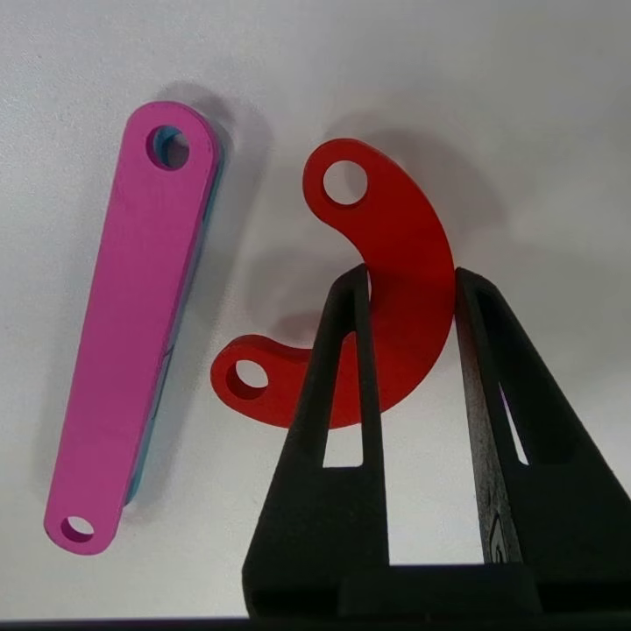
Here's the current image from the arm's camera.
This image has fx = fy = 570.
For this image, determine the depth of the red C-shaped curve at 388,224. (in mm)
around 121 mm
is the pink strip at 158,195 thinner than 11 mm across
nope
How far into the scene is the pink strip at 158,195, counting from the camera? (in mm)
around 125 mm
